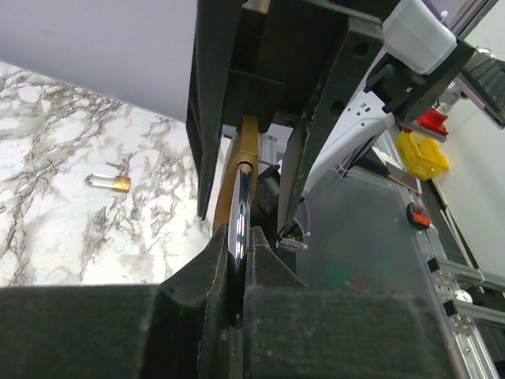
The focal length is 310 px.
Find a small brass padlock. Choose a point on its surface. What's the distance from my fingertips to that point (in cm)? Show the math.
Where the fingertips would meet: at (241, 232), depth ~ 14.9 cm
Small brass padlock: at (110, 182), depth ~ 56.5 cm
Ahead = object depth - fingertip depth = 56.5 - 14.9 = 41.6 cm
Right of the fingertips ~ -25.8 cm
Down from the fingertips ~ -3.8 cm
Total distance = sqrt(ahead**2 + right**2 + down**2) = sqrt(41.6**2 + (-25.8)**2 + (-3.8)**2) = 49.1 cm
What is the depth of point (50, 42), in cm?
66.6
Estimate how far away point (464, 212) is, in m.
2.472
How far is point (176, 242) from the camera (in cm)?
54.4
